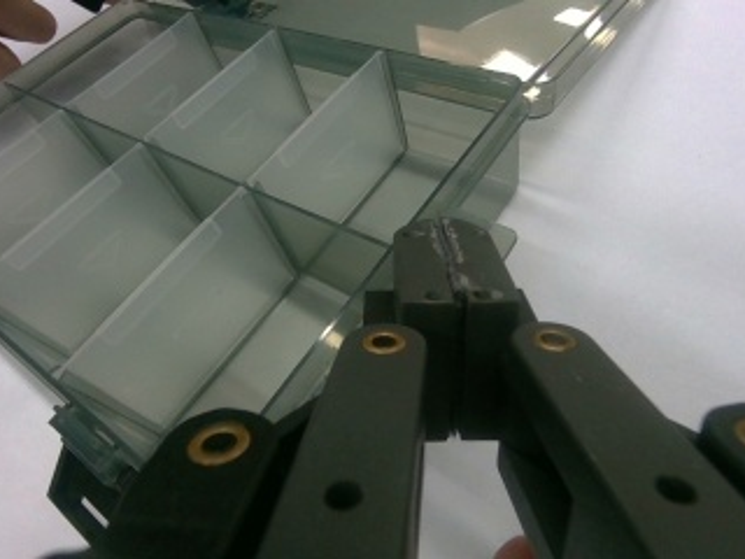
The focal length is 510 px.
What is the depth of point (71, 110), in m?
0.177
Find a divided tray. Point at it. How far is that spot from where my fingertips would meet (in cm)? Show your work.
Where the fingertips would meet: at (441, 308), depth ≈ 11.2 cm
Divided tray: at (143, 220), depth ≈ 16.4 cm
Forward = object depth − fingertip depth = 16.4 − 11.2 = 5.2 cm
Right of the fingertips ≈ -9.3 cm
Down from the fingertips ≈ -2.6 cm
Straight-line distance = √(forward² + right² + down²) = √(5.2² + (-9.3)² + (-2.6)²) = 11.0 cm
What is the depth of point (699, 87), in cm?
18.6
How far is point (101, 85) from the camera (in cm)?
18.5
